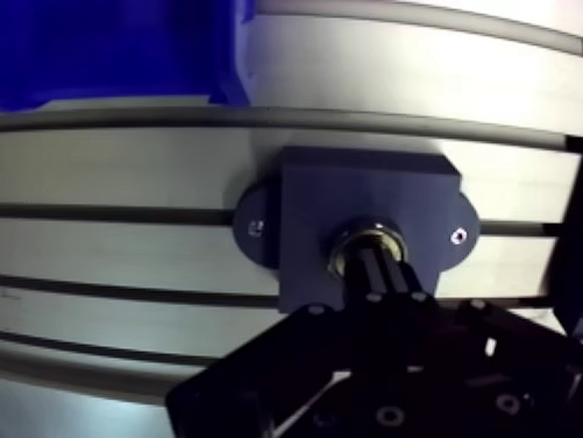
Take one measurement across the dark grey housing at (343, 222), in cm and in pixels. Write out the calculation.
Real span ≈ 11.3 cm
Edge pixels: (233, 235), (474, 207)
Apparent span = sqrt((474 - 233)^2 + (235 - 207)^2) = 243 px
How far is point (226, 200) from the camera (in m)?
0.21
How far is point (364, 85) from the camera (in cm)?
18.3
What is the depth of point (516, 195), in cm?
20.7
